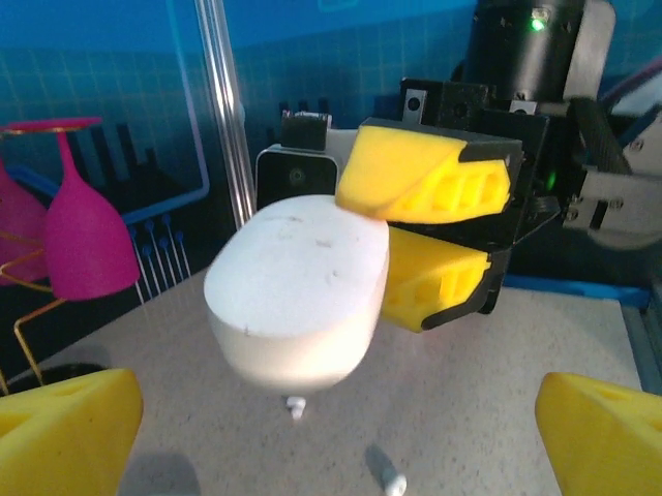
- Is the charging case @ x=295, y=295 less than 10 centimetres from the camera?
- Yes
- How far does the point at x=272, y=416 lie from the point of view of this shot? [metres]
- 0.416 metres from the camera.
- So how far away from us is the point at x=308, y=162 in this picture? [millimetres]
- Approximately 194 millimetres.
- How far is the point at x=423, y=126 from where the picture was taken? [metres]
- The depth is 0.133 metres.
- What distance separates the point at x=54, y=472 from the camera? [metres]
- Maybe 0.065 metres.
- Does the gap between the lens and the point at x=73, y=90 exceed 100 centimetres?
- No
